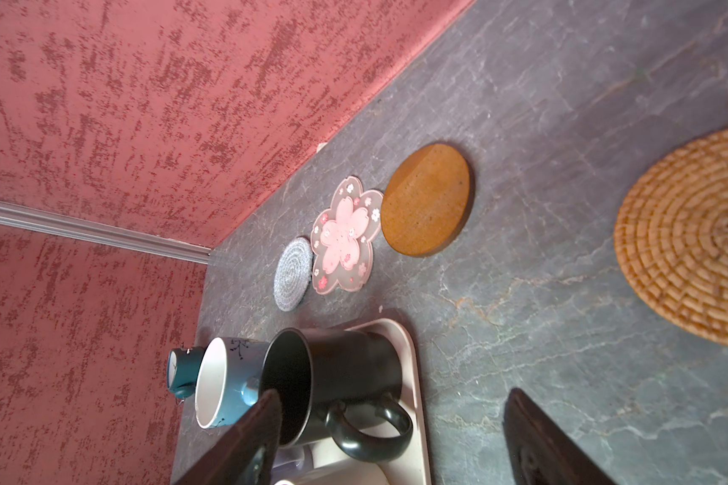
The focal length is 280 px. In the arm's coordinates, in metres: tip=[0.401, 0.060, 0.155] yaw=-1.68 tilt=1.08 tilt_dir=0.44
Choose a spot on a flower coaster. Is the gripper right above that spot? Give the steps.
Flower coaster: pixel (345, 237)
Spot straight below the gripper: (538, 392)
Gap right in the picture ≈ -0.206 m
Gap up in the picture ≈ 0.164 m
Picture right, in the arm's axes = (cos(yaw), sin(yaw)) = (cos(-1.68), sin(-1.68)) = (-0.109, -0.994)
Picture up, in the arm's axes = (-sin(yaw), cos(yaw)) = (0.994, -0.109)
Move = gap right · picture right + gap up · picture up = -0.206 · (-0.109, -0.994) + 0.164 · (0.994, -0.109) = (0.185, 0.187) m
Target = tip + move = (0.401, 0.060) + (0.185, 0.187) = (0.586, 0.247) m
Distance to move = √(0.185² + 0.187²) = 0.263 m
Lined up (within 0.02 m)? 0.263 ≥ 0.02, so no
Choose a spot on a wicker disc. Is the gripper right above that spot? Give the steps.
Wicker disc: pixel (711, 237)
Spot straight below the gripper: (538, 392)
Gap right in the picture ≈ 0.100 m
Gap up in the picture ≈ 0.073 m
Picture right, in the arm's axes = (cos(yaw), sin(yaw)) = (cos(-1.68), sin(-1.68)) = (-0.109, -0.994)
Picture up, in the arm's axes = (-sin(yaw), cos(yaw)) = (0.994, -0.109)
Move = gap right · picture right + gap up · picture up = 0.100 · (-0.109, -0.994) + 0.073 · (0.994, -0.109) = (0.062, -0.107) m
Target = tip + move = (0.401, 0.060) + (0.062, -0.107) = (0.463, -0.047) m
Distance to move = √(0.062² + (-0.107)²) = 0.124 m
Lined up (within 0.02 m)? 0.124 ≥ 0.02, so no
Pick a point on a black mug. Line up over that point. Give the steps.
Black mug: pixel (356, 368)
Spot straight below the gripper: (538, 392)
Gap right in the picture ≈ -0.116 m
Gap up in the picture ≈ 0.012 m
Picture right, in the arm's axes = (cos(yaw), sin(yaw)) = (cos(-1.68), sin(-1.68)) = (-0.109, -0.994)
Picture up, in the arm's axes = (-sin(yaw), cos(yaw)) = (0.994, -0.109)
Move = gap right · picture right + gap up · picture up = -0.116 · (-0.109, -0.994) + 0.012 · (0.994, -0.109) = (0.025, 0.114) m
Target = tip + move = (0.401, 0.060) + (0.025, 0.114) = (0.426, 0.174) m
Distance to move = √(0.025² + 0.114²) = 0.117 m
Lined up to begin with (within 0.02 m)? 0.117 ≥ 0.02, so no
